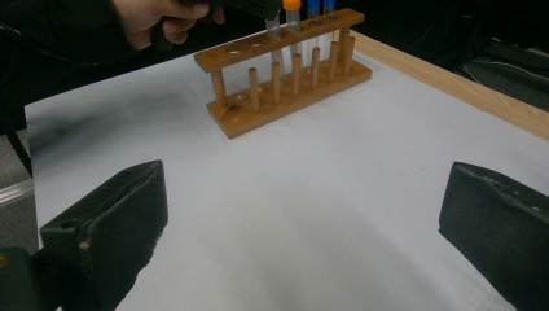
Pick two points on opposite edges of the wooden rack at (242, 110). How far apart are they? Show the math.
Real size ≈ 19.6 cm
Edge pixels: (215, 95), (353, 51)
Size in pixels = √((353 - 215)² + (95 - 51)²) = 145 px
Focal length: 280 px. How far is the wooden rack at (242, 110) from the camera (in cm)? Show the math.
Depth = focal length · real size / size in pixels = 280 · 19.6 / 145 = 37.8 cm
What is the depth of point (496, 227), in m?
0.07
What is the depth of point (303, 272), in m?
0.23
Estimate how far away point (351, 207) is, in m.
0.27
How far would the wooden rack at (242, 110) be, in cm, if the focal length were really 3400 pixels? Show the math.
Depth = focal length · real size / size in pixels = 3400 · 19.6 / 145 = 459.6 cm
